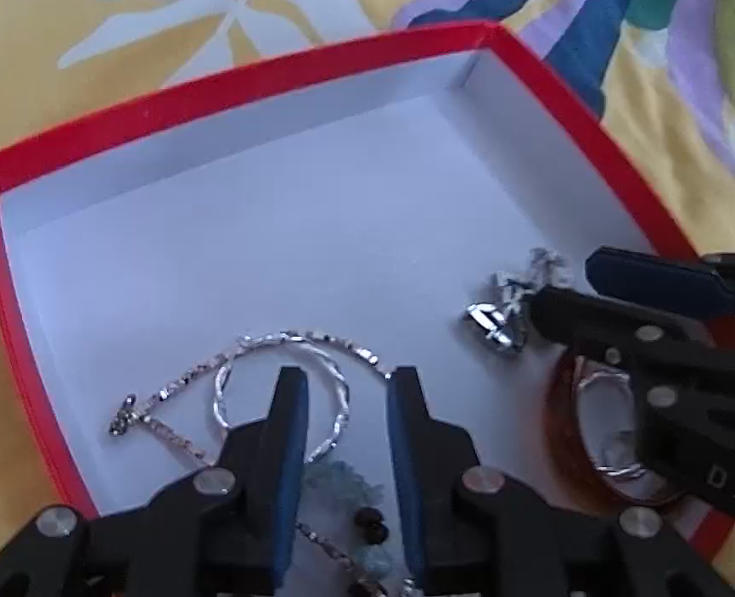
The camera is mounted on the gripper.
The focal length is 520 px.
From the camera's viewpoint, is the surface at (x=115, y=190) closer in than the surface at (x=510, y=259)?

Yes

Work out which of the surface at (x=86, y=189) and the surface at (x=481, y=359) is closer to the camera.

The surface at (x=86, y=189)

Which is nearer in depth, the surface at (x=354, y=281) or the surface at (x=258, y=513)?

The surface at (x=258, y=513)

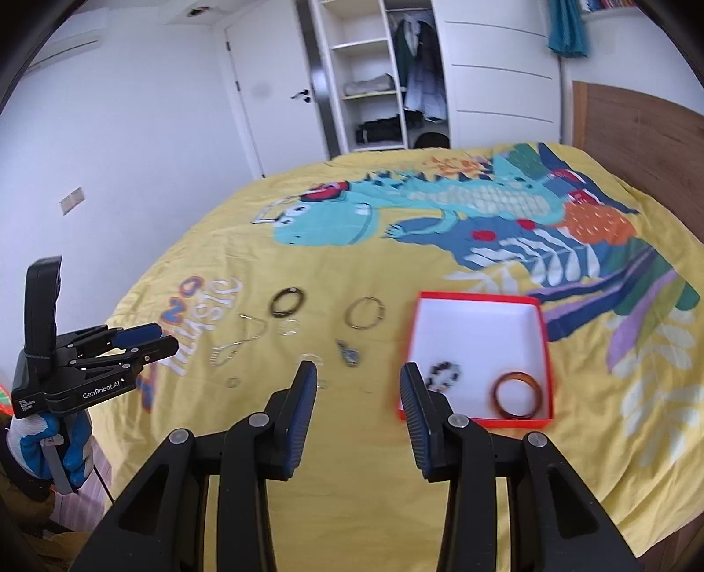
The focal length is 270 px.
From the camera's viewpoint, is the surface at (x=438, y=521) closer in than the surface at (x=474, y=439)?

No

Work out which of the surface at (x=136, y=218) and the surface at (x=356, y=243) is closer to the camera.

The surface at (x=356, y=243)

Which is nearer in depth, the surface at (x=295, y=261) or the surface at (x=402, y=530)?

The surface at (x=402, y=530)

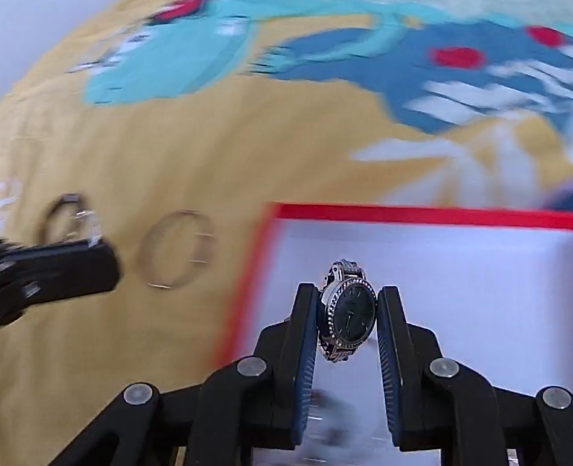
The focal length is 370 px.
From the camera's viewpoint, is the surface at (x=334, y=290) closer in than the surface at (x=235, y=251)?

Yes

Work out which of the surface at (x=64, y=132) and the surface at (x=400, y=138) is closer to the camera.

The surface at (x=400, y=138)

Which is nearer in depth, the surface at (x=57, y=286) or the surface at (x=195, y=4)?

The surface at (x=57, y=286)

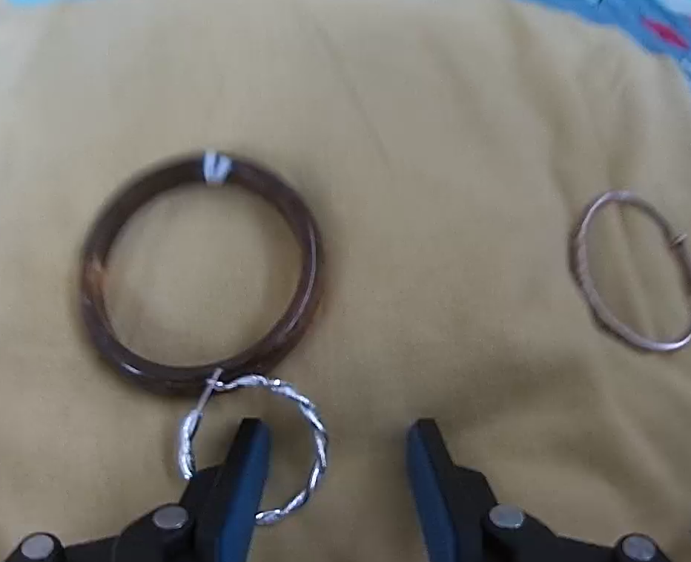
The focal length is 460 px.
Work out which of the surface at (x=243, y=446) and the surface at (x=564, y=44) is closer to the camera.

The surface at (x=243, y=446)

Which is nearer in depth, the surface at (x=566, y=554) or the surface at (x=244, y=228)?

The surface at (x=566, y=554)

